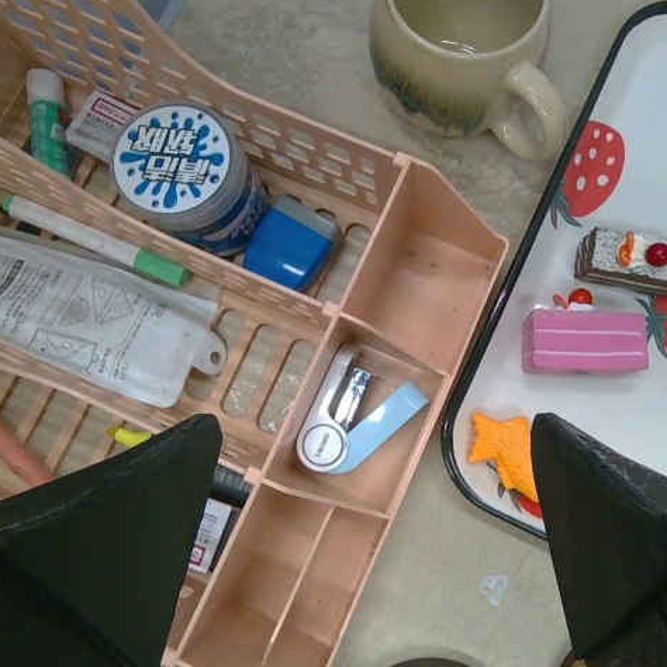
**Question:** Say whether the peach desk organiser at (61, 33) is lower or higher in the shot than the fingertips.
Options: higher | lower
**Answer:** higher

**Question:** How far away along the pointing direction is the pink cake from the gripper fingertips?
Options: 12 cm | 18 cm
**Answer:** 12 cm

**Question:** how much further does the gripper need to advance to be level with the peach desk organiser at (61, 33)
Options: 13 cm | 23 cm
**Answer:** 23 cm

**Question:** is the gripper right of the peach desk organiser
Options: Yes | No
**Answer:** Yes

